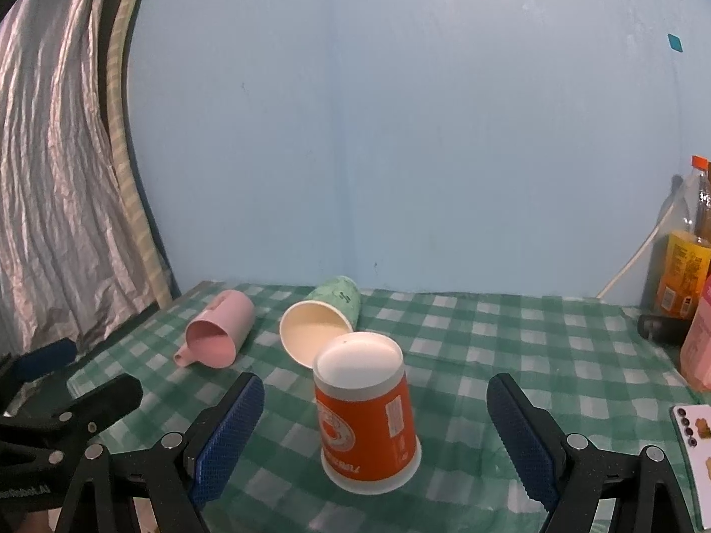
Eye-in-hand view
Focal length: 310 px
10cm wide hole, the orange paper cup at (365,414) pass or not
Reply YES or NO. YES.
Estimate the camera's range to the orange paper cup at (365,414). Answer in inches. 7in.
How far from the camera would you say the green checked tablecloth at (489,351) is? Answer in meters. 0.36m.
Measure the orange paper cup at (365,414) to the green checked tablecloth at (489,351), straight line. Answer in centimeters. 23cm.
